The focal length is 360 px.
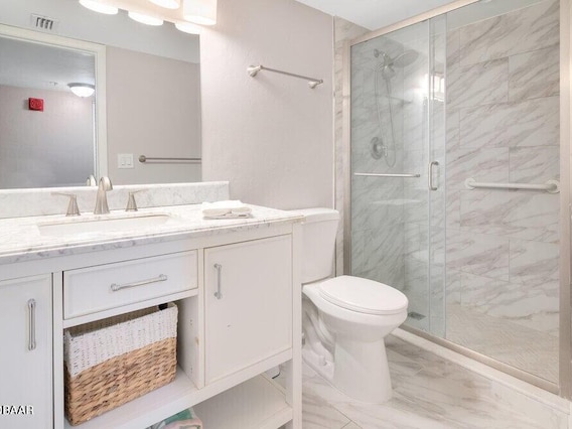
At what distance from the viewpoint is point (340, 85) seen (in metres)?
2.39

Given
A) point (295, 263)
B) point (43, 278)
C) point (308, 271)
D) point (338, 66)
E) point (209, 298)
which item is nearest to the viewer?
point (43, 278)

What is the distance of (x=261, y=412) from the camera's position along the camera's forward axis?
1447 mm

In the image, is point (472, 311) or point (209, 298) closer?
point (209, 298)

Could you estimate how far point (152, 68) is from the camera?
5.33 ft

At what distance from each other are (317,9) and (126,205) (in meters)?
1.67

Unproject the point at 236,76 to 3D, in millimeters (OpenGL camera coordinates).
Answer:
(-261, 721, -1865)

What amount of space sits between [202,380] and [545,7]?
2.57m

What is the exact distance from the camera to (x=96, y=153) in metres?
1.48

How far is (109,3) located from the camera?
1498 millimetres

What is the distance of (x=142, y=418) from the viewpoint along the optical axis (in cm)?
108

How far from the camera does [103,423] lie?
3.42 feet

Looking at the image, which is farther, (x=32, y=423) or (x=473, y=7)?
(x=473, y=7)

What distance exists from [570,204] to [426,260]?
0.96 meters

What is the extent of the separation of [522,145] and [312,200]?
1404mm

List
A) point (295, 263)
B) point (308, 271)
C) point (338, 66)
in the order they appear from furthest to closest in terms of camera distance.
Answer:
point (338, 66) → point (308, 271) → point (295, 263)

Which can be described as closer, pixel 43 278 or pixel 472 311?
pixel 43 278

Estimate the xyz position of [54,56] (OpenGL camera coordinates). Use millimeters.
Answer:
(-904, 616, -1377)

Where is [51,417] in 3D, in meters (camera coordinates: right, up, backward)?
(-0.61, -0.53, -0.92)

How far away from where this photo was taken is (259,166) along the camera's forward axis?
200cm

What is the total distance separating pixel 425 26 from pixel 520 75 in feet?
2.46

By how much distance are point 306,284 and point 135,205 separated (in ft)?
3.24

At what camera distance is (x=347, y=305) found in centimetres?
167
